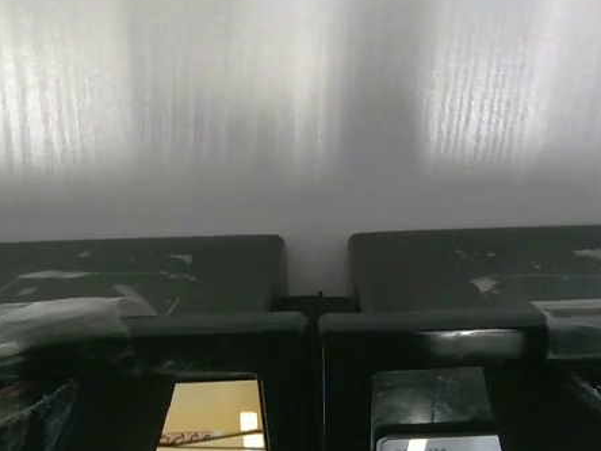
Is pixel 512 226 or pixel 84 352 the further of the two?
pixel 512 226

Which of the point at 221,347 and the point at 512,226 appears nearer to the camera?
the point at 221,347

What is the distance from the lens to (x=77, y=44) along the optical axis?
154 mm

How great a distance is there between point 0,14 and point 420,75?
0.12 meters

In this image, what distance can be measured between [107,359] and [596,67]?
0.493 ft

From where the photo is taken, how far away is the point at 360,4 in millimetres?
148

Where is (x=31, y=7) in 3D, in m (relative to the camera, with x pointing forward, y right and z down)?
(0.152, -0.072, -0.059)

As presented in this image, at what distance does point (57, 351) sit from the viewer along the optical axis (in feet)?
0.34

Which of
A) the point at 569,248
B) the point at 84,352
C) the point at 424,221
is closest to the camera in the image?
the point at 84,352

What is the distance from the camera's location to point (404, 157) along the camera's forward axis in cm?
16.0

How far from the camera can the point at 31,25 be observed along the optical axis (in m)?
0.15

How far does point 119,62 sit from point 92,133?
0.02 meters

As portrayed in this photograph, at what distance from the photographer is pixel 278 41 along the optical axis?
0.499ft

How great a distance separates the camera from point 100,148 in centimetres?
16.3

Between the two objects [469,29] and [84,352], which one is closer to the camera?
[84,352]

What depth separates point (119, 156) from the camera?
16.4cm

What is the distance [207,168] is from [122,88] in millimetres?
32

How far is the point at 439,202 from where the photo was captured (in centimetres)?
16.4

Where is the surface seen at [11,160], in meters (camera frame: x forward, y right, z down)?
(0.165, -0.086, -0.019)

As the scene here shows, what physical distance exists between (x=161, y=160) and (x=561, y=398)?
0.410 feet

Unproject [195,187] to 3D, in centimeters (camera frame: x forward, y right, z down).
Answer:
(16.5, -3.2, -1.1)

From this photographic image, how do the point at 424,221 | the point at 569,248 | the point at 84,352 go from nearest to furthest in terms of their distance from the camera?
1. the point at 84,352
2. the point at 569,248
3. the point at 424,221

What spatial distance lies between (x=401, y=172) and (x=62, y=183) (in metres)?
0.10
